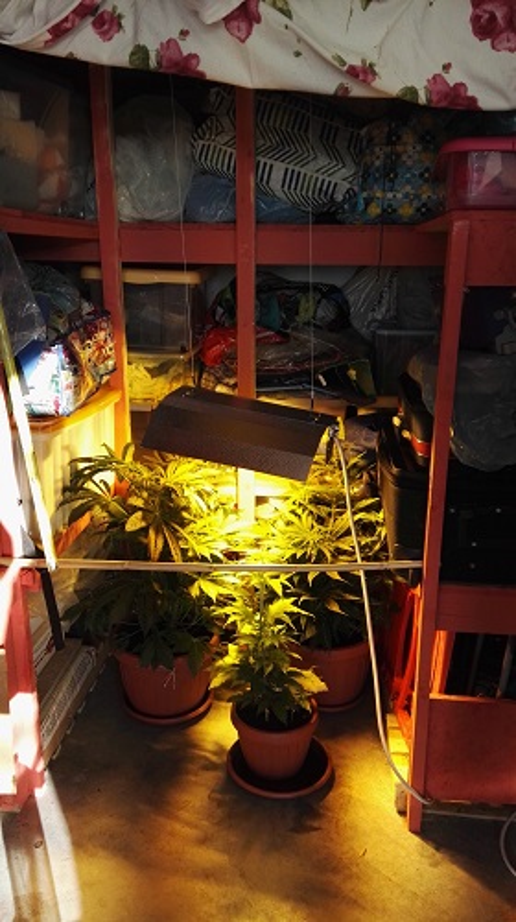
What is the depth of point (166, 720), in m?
2.39
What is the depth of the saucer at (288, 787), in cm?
208.2
